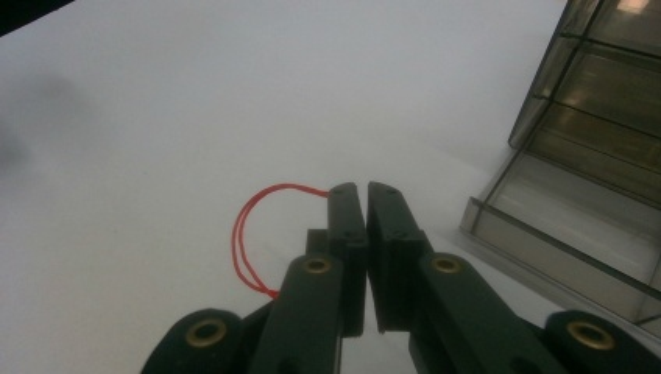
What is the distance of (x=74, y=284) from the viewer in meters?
0.186

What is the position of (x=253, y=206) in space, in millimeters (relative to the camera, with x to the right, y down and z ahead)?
(-45, 12, 200)

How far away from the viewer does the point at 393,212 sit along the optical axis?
8.5cm

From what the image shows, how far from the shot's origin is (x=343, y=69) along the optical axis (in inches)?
10.33

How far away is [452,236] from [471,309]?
0.124 metres

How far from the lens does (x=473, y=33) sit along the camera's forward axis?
269 mm

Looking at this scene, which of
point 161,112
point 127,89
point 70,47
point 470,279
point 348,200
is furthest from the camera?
point 70,47

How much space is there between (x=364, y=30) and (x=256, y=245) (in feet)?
0.679

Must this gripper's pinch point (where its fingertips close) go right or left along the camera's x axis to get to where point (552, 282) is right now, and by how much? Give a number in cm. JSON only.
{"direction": "right", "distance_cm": 9.4}

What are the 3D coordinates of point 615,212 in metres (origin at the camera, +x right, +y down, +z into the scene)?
(0.144, 0.013, 0.170)

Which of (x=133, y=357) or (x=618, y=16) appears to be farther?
(x=133, y=357)

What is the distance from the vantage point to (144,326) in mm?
168

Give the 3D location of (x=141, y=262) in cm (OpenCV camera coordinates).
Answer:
(-10.6, 4.2, 18.8)

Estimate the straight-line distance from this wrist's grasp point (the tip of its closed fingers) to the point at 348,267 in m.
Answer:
0.039

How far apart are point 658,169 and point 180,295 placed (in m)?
0.250

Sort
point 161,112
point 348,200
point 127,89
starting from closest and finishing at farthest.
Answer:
1. point 348,200
2. point 161,112
3. point 127,89

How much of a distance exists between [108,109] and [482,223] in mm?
285

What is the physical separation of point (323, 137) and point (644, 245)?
0.581 feet

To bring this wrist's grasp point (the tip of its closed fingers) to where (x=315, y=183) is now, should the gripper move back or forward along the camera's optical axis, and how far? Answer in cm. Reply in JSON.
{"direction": "forward", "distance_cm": 9.2}

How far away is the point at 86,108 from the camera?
0.902ft

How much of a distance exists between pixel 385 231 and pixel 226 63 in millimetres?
258

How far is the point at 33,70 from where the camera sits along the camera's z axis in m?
0.317

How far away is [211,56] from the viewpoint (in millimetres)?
294

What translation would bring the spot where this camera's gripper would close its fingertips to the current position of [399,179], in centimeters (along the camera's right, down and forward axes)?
(3.2, -1.0, 8.6)

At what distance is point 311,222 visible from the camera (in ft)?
0.622

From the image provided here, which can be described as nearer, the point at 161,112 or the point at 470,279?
the point at 470,279

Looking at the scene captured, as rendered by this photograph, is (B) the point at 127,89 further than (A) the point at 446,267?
Yes
